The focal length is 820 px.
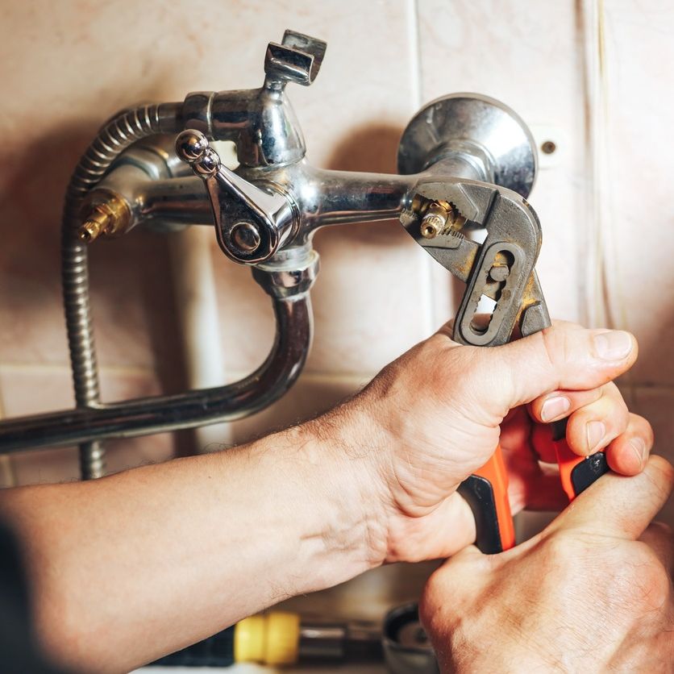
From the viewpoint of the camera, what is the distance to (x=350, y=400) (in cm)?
48

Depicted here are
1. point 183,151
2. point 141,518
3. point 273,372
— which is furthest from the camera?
point 273,372

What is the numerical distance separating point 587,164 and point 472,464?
7.8 inches

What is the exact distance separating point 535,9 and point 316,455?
291 millimetres

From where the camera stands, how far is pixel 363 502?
0.49 metres

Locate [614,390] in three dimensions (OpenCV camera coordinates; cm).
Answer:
(16, 3, 49)

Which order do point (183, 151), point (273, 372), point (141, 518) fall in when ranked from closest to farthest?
1. point (183, 151)
2. point (141, 518)
3. point (273, 372)

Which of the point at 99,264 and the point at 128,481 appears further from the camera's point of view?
the point at 99,264

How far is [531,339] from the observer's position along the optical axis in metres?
0.43

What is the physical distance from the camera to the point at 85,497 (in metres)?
0.45

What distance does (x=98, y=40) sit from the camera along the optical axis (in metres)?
0.57

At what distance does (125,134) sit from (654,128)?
31 centimetres

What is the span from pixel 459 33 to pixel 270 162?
0.16 m

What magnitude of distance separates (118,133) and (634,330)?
0.35 meters

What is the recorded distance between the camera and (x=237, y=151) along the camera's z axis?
446mm

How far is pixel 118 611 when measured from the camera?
425 mm

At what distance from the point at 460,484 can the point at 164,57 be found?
0.35 m

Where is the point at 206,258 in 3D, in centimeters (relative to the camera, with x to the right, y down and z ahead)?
(-9, -6, 59)

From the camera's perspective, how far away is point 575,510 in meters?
0.48

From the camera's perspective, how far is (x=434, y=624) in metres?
0.49

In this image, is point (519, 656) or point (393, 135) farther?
point (393, 135)

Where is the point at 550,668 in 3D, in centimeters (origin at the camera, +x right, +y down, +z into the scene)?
(11, 18, 43)

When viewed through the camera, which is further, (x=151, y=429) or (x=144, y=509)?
(x=151, y=429)
